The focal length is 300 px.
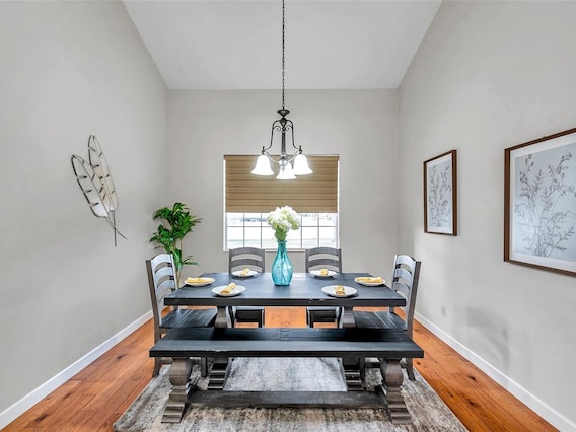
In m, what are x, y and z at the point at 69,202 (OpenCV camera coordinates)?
(-1.80, -0.11, 2.41)

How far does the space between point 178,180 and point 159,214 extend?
69 centimetres

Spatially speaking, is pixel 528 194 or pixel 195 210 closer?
pixel 528 194

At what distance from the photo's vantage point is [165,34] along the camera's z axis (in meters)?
3.58

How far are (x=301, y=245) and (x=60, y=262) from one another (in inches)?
115

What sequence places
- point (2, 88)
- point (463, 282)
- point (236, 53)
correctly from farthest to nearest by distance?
1. point (236, 53)
2. point (463, 282)
3. point (2, 88)

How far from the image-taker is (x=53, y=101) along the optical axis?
88.5 inches

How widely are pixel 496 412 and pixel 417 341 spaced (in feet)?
3.70

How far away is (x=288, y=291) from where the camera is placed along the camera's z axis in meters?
2.27

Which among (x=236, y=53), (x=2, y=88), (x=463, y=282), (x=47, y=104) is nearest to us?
(x=2, y=88)

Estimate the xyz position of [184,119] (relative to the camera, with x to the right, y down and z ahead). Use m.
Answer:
(-1.52, -1.41, 4.31)

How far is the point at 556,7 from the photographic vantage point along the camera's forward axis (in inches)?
74.1

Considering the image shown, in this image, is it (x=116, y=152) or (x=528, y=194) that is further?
(x=116, y=152)

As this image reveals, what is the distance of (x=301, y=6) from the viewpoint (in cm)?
327

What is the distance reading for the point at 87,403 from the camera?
207 cm

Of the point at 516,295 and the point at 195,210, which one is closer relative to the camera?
the point at 516,295

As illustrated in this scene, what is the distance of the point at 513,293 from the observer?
2.23m

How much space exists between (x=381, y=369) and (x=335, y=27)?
11.8 ft

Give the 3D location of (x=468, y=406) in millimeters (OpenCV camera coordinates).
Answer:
(1241, 1313, 2076)

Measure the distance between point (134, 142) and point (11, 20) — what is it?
1.59 metres

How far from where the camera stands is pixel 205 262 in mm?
4319

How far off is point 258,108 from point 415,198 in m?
2.51

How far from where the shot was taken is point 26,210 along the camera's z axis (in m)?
2.01
